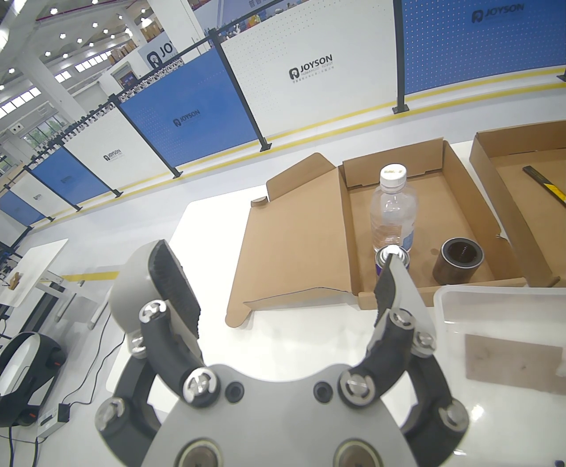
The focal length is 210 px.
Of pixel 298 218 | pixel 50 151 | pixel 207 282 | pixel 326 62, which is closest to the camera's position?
pixel 298 218

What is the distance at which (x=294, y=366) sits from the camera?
1.139 feet

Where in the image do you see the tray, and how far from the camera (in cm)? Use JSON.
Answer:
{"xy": [487, 296], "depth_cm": 23.4}

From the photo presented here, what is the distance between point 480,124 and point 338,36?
1354 mm

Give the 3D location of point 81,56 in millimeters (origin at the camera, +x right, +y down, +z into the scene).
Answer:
(-3303, -3119, 3148)

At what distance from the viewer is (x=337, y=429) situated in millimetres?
51

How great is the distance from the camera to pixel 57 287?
2.266m

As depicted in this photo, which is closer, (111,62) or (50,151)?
(111,62)

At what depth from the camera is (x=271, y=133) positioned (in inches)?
98.75

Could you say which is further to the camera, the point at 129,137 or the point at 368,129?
the point at 129,137

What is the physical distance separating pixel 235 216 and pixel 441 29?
233.9 centimetres

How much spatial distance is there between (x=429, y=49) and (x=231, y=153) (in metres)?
2.259

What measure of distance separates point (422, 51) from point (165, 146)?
3047mm

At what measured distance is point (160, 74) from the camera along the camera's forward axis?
2.136 metres

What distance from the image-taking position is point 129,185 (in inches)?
142.43

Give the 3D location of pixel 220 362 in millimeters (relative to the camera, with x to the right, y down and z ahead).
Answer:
(-111, 229, 400)

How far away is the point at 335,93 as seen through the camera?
205.4 centimetres

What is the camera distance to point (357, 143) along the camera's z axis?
1945 millimetres
